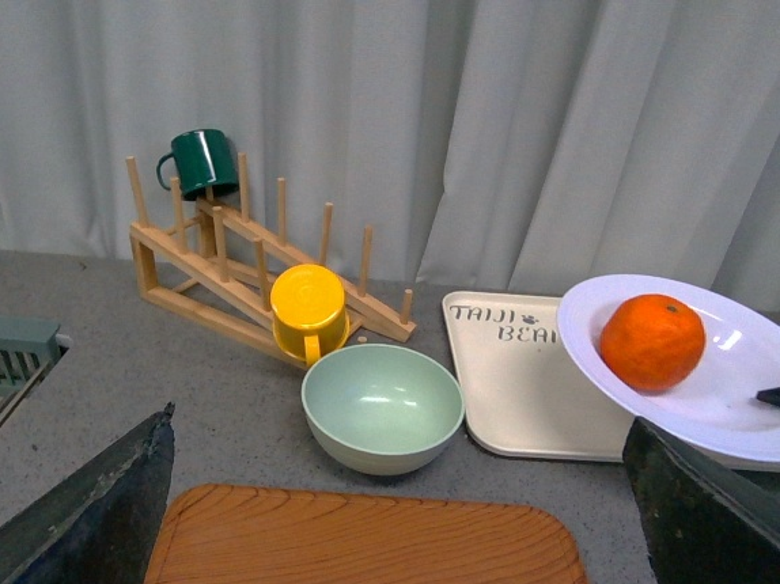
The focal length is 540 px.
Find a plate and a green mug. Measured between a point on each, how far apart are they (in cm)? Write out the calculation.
Plate: pixel (712, 410), depth ≈ 49.7 cm
Green mug: pixel (201, 156), depth ≈ 63.9 cm
Gap across the image ≈ 58.2 cm
Depth gap = 63.9 - 49.7 = 14.2 cm
Total distance = √(gap across the image² + depth gap²) = √(58.2² + 14.2²) = 59.9 cm
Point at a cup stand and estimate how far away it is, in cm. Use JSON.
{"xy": [228, 281], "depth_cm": 57.9}
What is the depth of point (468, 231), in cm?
69.0
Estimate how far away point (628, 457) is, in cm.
9.9
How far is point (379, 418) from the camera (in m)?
0.503
